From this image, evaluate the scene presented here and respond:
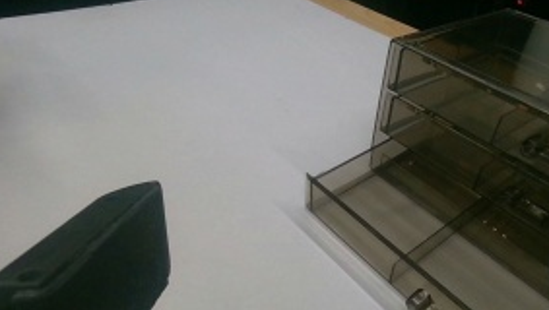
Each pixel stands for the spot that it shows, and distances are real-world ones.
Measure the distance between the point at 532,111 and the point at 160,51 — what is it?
1.286 feet

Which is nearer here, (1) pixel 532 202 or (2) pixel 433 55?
(1) pixel 532 202

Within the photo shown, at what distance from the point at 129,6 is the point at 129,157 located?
34.7 cm

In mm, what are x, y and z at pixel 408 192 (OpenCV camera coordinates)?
(93, 26, 286)

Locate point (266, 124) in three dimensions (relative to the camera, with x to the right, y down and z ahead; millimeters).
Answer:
(-6, -26, 366)

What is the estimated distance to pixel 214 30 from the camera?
53.7cm

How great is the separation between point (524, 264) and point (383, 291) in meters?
0.09

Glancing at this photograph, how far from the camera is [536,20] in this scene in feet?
0.96

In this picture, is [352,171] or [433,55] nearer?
[433,55]

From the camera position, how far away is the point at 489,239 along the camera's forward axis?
0.24 m

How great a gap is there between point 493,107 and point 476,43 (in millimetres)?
96

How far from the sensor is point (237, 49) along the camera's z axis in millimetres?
490

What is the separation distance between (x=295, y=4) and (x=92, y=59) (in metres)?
0.30

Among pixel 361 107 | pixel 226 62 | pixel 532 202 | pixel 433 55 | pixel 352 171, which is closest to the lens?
pixel 532 202

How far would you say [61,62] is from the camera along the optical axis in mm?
456

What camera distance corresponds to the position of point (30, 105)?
38.8cm

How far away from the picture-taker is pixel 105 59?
464mm

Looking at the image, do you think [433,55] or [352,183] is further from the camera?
[352,183]

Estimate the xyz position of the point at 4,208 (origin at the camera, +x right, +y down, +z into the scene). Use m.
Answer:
(-0.172, 0.035, 0.285)

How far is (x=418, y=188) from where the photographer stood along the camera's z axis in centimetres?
28.9

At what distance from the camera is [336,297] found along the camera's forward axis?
0.747ft

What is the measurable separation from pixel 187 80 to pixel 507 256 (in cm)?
32.3

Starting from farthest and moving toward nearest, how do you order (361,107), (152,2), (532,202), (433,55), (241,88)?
1. (152,2)
2. (241,88)
3. (361,107)
4. (433,55)
5. (532,202)
